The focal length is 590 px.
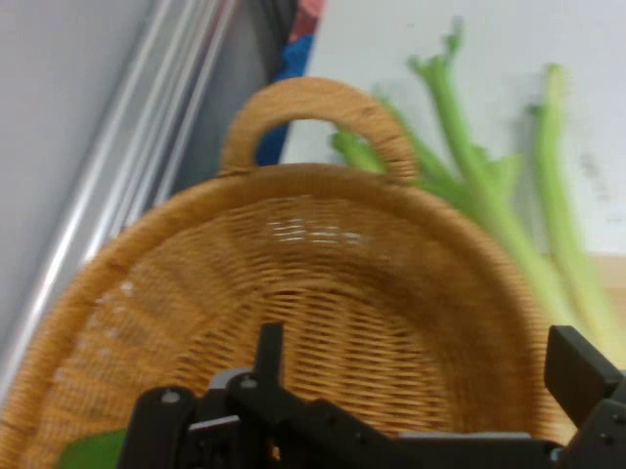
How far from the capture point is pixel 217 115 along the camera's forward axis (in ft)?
2.482

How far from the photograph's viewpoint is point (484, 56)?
461 mm

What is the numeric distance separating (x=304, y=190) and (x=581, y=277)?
16.3 centimetres

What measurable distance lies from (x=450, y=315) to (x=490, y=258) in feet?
0.175

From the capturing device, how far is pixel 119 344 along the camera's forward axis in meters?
0.355

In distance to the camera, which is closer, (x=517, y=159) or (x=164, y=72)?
(x=517, y=159)

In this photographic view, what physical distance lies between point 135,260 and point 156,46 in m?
0.365

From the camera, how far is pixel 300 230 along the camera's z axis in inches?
14.44

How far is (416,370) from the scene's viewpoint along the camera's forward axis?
1.112ft

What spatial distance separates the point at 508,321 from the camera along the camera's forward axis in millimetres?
285

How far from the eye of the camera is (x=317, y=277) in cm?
37.4

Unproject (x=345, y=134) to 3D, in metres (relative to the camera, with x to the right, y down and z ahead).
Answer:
(0.023, -0.072, 0.427)

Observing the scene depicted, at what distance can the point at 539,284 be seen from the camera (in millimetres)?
319

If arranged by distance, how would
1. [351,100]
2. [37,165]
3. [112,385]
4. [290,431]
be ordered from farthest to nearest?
[37,165], [112,385], [351,100], [290,431]

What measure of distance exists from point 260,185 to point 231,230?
3.8 cm

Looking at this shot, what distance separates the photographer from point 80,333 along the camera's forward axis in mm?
340

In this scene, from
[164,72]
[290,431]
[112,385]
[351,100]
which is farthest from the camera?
[164,72]

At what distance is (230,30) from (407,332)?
0.551m

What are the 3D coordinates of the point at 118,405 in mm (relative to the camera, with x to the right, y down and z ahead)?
(-114, 101, 350)

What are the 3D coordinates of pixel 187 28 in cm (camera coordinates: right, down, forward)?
(-13.9, -22.6, 65.7)

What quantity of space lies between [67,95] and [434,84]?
1.173 ft

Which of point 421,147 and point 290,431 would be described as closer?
point 290,431

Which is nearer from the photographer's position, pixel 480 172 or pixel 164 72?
pixel 480 172
